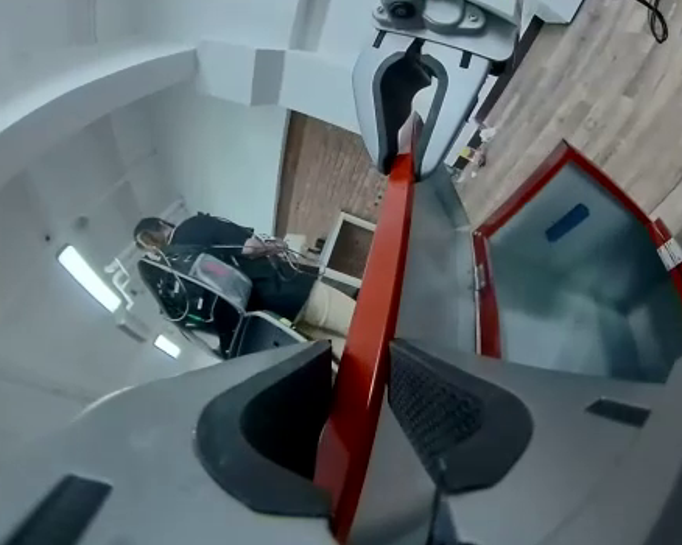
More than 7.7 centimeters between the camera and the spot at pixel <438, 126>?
Yes
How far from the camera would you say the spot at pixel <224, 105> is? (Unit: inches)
It's roughly 62.4 inches from the lens.
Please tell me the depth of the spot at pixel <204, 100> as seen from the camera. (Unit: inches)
I'd estimate 62.0 inches.
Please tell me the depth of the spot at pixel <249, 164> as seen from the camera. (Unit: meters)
The spot at pixel <249, 164> sits about 2.040 meters away.
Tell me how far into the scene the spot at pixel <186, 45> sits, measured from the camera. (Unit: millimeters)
Looks like 1038 millimeters.
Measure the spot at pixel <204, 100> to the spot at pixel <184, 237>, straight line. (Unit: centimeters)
approx 165.7 centimeters
